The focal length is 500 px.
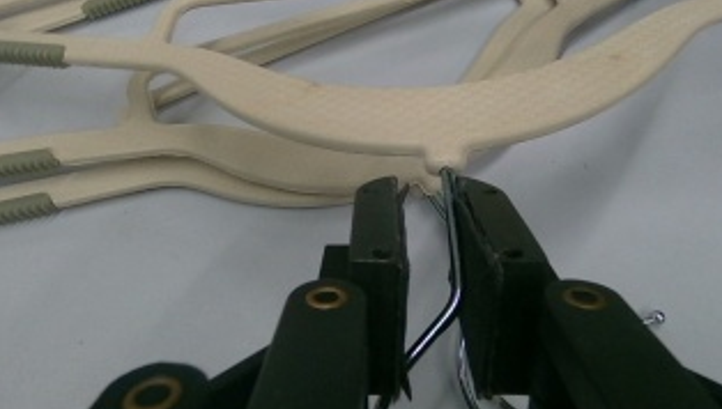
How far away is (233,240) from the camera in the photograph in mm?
147

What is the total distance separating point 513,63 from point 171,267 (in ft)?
0.42

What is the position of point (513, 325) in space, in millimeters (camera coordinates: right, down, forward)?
(23, 18, 76)

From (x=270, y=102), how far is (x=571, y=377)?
2.66 inches

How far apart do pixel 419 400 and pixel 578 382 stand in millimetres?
74

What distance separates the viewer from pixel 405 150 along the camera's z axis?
0.292ft

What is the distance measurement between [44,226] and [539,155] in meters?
0.15

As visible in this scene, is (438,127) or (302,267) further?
(302,267)

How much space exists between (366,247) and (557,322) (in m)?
0.03

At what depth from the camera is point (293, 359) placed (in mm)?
62

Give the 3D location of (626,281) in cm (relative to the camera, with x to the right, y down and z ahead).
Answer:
(7.5, 2.2, 13.9)

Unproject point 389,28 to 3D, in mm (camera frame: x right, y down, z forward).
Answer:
(10, -64, 179)

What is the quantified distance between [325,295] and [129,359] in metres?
0.09

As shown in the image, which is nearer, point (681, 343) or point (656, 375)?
point (656, 375)

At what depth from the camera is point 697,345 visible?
0.13 metres

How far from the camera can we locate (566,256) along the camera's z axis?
14.2cm

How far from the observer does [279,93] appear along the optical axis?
94 mm

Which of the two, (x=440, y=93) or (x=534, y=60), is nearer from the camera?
(x=440, y=93)

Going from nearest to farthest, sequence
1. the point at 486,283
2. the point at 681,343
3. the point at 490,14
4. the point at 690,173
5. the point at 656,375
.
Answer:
the point at 656,375, the point at 486,283, the point at 681,343, the point at 690,173, the point at 490,14

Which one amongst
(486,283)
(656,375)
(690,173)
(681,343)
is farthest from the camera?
(690,173)

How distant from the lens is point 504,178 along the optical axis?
0.504 feet

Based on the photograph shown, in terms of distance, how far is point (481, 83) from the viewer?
91 mm

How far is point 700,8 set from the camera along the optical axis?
4.63 inches
